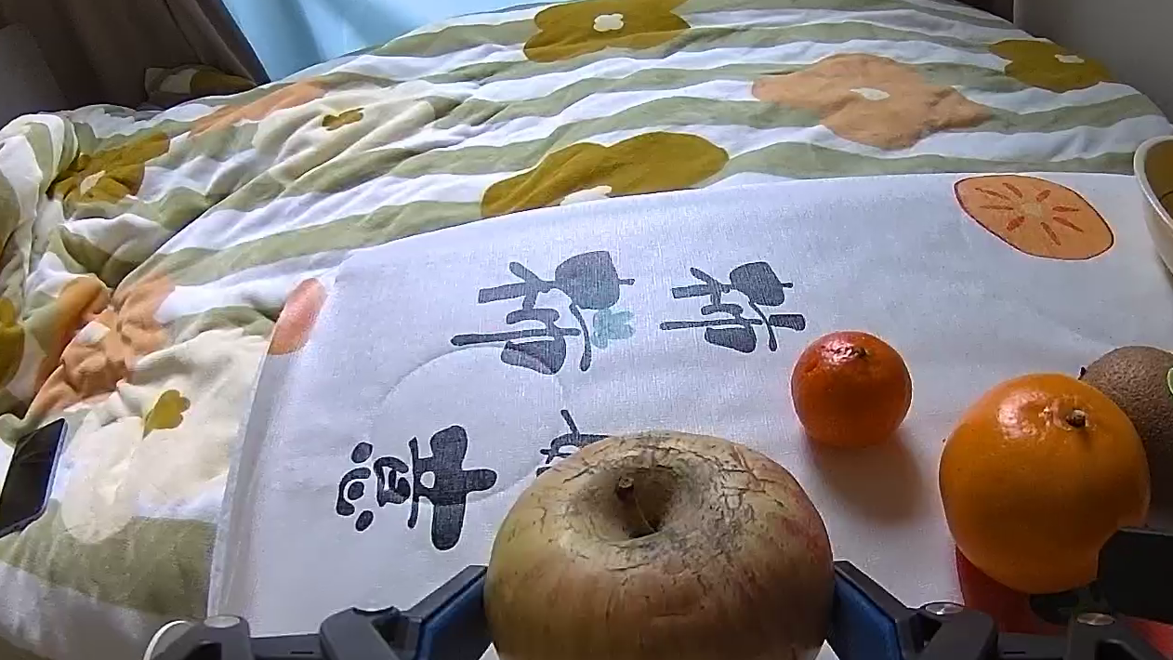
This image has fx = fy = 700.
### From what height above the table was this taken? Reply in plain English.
It's 6.7 inches up.

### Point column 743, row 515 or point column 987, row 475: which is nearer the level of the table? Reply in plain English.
It's point column 987, row 475.

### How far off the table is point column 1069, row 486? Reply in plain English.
Its height is 1.7 inches.

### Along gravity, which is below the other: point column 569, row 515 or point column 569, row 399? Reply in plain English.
Point column 569, row 399 is lower.

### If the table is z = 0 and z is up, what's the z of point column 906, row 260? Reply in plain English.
It's 0.0 inches up.

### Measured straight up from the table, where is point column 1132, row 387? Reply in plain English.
It's 1.2 inches up.

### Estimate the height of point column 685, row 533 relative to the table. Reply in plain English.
Its height is 2.6 inches.

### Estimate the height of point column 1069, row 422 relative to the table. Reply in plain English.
It's 1.9 inches up.

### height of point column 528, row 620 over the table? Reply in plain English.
It's 2.3 inches up.

